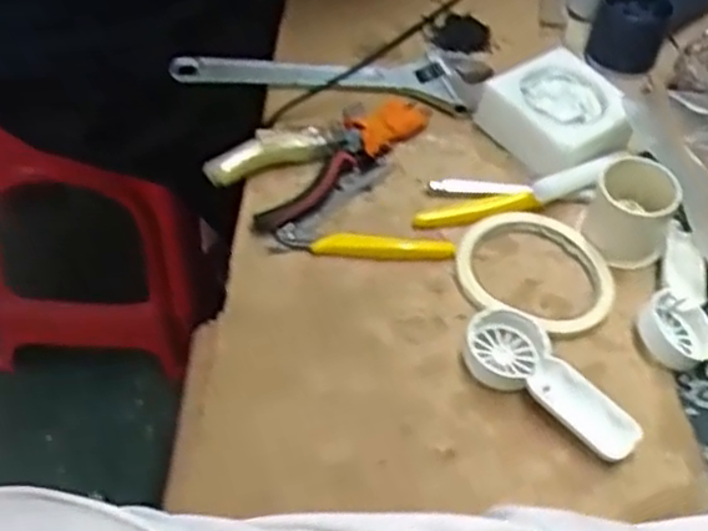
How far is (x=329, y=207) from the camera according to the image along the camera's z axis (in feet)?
1.879

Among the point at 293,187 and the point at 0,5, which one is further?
the point at 0,5

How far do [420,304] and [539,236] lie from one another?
0.099m

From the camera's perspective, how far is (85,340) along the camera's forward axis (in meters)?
1.143

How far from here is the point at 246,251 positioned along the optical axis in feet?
1.797

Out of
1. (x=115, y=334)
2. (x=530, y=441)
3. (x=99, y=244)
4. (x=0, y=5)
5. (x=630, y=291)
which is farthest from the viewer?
(x=115, y=334)

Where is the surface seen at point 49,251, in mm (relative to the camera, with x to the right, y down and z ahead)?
(-361, -17, 1047)

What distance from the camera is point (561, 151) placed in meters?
0.583

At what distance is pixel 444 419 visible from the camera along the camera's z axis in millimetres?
497

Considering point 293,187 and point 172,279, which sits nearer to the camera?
point 293,187

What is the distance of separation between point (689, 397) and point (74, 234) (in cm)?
73.9

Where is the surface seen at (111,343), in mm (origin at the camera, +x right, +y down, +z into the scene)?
(-315, 101, 1145)

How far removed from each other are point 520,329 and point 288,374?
5.52 inches

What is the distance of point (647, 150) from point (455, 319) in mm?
199

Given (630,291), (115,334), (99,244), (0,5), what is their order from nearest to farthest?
(630,291), (0,5), (99,244), (115,334)

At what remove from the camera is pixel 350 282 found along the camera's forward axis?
536 millimetres

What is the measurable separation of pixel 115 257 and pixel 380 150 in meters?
0.549

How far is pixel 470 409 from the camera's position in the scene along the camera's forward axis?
19.80 inches

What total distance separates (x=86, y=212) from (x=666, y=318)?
67.9cm

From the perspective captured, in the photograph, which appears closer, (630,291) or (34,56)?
(630,291)

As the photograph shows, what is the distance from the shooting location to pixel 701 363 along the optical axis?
20.33 inches

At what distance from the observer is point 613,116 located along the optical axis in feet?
1.958

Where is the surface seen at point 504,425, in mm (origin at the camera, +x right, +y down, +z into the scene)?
(86, 92, 495)
